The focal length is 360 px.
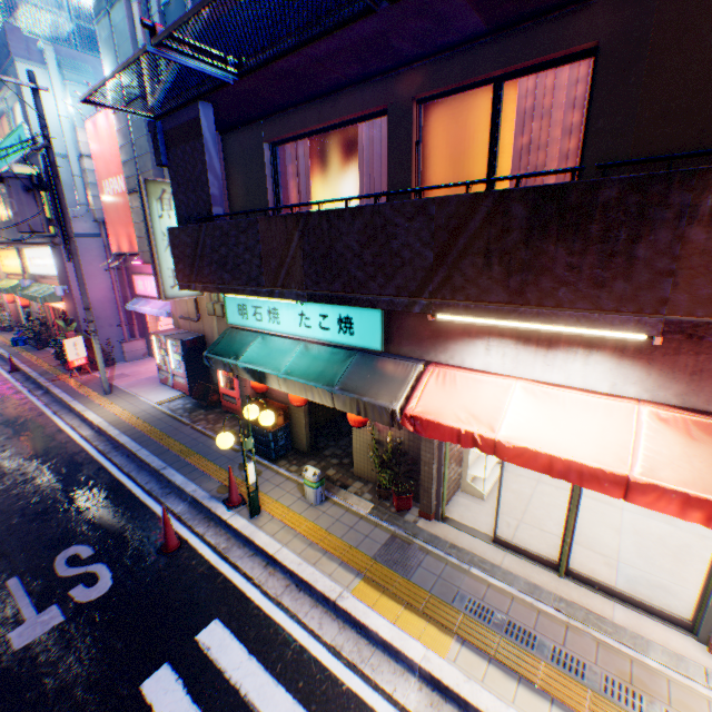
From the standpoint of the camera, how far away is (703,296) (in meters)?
2.64

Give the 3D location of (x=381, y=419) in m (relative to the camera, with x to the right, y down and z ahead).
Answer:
(0.37, 0.96, 5.33)

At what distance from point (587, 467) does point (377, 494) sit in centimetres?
433

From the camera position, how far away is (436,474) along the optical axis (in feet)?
21.1

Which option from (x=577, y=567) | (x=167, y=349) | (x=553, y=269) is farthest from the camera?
(x=167, y=349)

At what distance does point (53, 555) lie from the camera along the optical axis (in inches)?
251

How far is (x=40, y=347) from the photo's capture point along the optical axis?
64.0 ft

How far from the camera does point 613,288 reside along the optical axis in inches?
116

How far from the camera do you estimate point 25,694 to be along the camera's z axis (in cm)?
436

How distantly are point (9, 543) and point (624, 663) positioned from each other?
33.0 ft

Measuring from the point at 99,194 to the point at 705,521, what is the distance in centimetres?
2008

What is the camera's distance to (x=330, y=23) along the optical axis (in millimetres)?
3887

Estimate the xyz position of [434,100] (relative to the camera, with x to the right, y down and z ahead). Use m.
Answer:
(1.07, -3.47, 4.84)

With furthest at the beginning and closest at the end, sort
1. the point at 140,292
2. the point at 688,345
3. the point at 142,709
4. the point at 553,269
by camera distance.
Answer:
the point at 140,292 > the point at 142,709 > the point at 688,345 > the point at 553,269

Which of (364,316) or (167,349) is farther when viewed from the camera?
(167,349)

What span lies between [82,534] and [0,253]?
2559 centimetres

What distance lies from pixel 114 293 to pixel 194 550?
14.4 m

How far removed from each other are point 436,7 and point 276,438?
798cm

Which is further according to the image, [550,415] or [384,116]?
[384,116]

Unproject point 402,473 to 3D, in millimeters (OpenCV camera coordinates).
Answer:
(881, 2240, 6793)

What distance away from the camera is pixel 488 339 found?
15.7 ft

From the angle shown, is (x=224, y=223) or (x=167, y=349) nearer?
(x=224, y=223)

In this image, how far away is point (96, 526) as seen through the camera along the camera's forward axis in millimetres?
7027
